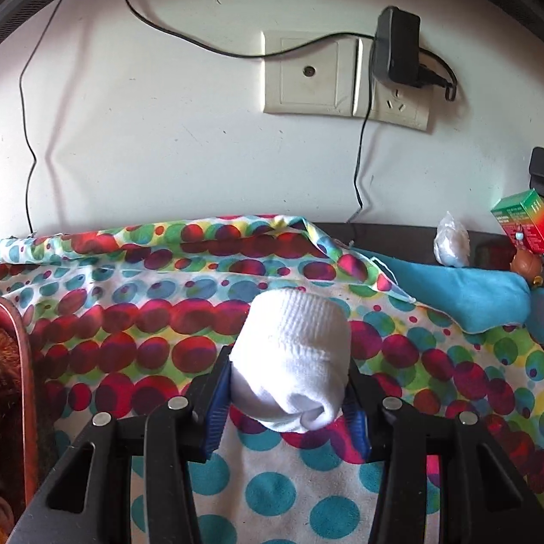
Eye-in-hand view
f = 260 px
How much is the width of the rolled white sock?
Best guess: 4.1 cm.
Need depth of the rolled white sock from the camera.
The rolled white sock sits about 7.6 cm away.
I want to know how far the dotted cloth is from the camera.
Looks like 17.5 cm.
